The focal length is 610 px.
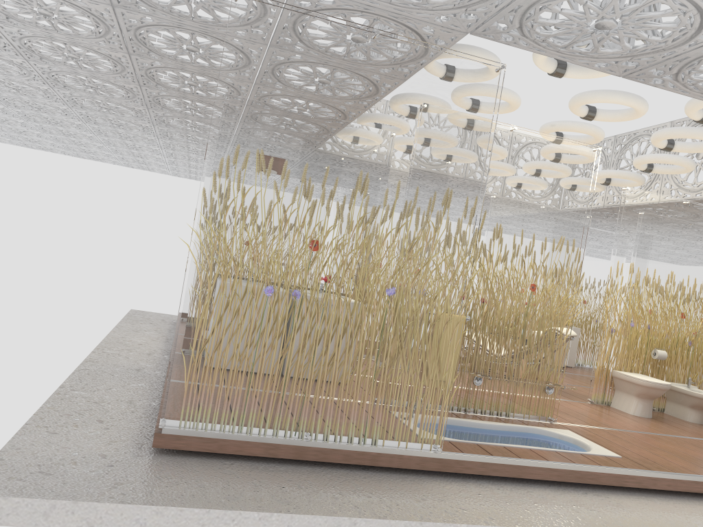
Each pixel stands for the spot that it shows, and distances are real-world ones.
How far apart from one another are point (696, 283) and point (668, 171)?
1.48 m

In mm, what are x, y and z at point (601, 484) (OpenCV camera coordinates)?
(1784, 1573, 4340)

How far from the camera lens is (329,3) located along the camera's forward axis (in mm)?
3995

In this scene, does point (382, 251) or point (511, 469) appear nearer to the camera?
point (382, 251)

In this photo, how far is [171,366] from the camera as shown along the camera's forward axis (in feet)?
11.7

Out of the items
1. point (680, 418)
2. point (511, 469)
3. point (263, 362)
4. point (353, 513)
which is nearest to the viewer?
point (353, 513)

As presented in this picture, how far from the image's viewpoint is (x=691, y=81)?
4.28 metres

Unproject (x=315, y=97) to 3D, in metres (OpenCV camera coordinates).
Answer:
(-0.22, -1.01, 3.71)

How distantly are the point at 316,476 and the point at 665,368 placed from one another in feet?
18.1

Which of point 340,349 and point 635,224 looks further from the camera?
point 635,224

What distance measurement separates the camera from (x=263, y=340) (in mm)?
3681

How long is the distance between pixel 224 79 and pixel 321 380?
1901 millimetres

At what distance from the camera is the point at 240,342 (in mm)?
3648

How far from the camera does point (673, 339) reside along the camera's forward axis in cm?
744

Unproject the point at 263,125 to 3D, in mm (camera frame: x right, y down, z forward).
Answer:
(-527, -827, 3638)

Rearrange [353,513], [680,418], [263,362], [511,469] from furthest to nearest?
[680,418], [511,469], [263,362], [353,513]

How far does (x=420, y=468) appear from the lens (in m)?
3.99

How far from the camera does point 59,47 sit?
6062 mm

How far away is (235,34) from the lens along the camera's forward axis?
3.58 meters

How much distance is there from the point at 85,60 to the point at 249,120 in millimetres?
3713

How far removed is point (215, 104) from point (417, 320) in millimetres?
1817

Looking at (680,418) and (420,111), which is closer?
(420,111)

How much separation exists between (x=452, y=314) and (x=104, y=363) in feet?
11.6
